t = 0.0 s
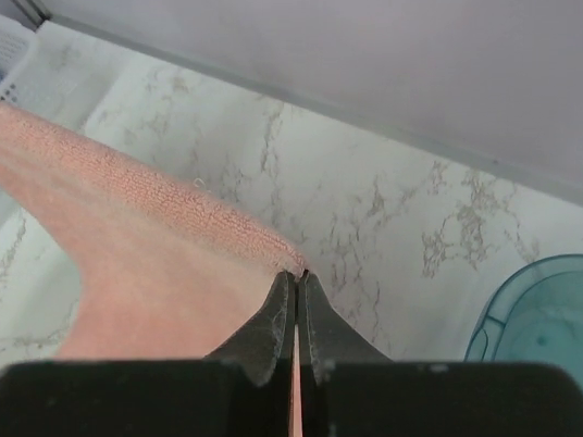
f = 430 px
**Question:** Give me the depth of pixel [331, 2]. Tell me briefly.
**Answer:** The depth of pixel [331, 2] is 39.4 centimetres.

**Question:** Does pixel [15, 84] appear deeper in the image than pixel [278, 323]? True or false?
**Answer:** True.

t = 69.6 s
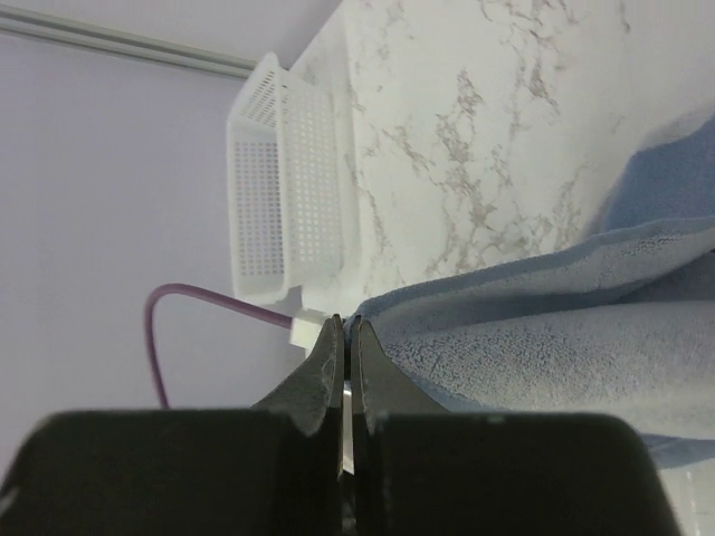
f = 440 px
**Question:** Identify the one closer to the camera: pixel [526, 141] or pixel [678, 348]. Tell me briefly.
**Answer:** Weighing pixel [526, 141] against pixel [678, 348] for camera distance, the nearer is pixel [678, 348].

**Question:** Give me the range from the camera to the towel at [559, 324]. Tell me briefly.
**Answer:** The camera is separated from the towel at [559, 324] by 18.6 centimetres.

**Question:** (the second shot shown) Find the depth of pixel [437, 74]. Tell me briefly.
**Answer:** From the lens, pixel [437, 74] is about 46.4 centimetres away.

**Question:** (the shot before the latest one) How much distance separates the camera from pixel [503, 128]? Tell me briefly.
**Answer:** Pixel [503, 128] lies at roughly 41.6 centimetres from the camera.

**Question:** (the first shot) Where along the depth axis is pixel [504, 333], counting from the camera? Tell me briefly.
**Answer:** Looking through the camera, pixel [504, 333] is about 32.1 centimetres away.

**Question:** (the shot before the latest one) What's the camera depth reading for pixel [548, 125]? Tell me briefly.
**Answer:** The range from the camera to pixel [548, 125] is 38.2 centimetres.

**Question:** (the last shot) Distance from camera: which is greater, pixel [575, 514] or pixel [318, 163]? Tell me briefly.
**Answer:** Comparing pixel [318, 163] and pixel [575, 514], the more distant object is pixel [318, 163].

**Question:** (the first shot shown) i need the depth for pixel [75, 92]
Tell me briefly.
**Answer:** Pixel [75, 92] lies at roughly 64.7 centimetres from the camera.

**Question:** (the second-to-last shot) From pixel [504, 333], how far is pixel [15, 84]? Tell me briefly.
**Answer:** Between pixel [504, 333] and pixel [15, 84], the distance is 60.7 centimetres.

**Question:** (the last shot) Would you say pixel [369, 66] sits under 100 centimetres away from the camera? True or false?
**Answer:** True.

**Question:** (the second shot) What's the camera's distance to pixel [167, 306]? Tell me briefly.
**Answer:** The z-distance from the camera to pixel [167, 306] is 73.3 centimetres.

